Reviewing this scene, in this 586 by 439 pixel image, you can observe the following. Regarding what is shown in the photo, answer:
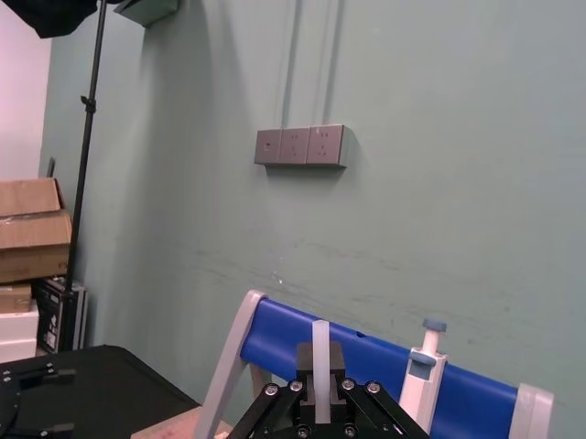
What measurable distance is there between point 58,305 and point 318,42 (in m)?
1.462

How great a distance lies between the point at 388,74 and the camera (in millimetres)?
746

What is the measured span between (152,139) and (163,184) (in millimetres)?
204

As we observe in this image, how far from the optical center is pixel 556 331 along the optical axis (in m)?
0.541

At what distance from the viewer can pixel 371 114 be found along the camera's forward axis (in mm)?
765

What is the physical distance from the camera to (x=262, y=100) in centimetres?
98.4

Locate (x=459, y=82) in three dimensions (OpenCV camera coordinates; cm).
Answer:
(29.7, -26.1, 65.4)

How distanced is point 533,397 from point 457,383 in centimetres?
4.9

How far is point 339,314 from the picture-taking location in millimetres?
788

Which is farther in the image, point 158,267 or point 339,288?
point 158,267

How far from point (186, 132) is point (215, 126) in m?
0.160

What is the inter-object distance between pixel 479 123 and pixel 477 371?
42.9cm

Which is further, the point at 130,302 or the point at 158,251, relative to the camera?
the point at 130,302

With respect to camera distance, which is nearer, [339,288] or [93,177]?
[339,288]

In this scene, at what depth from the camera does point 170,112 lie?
1.284 metres

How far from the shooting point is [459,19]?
0.661 m

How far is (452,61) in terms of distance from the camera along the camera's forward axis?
66.4 centimetres

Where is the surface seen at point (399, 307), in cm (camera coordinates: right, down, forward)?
(20.1, 16.1, 70.0)

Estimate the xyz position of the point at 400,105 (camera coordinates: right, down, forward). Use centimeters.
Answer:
(21.0, -24.2, 72.5)

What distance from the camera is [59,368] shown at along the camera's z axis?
699 mm

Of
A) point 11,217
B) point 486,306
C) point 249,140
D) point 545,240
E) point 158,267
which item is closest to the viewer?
point 545,240

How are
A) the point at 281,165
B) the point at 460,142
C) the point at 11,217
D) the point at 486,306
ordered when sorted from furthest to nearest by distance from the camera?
the point at 11,217 → the point at 281,165 → the point at 460,142 → the point at 486,306

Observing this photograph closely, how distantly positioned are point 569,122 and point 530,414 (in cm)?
49.1
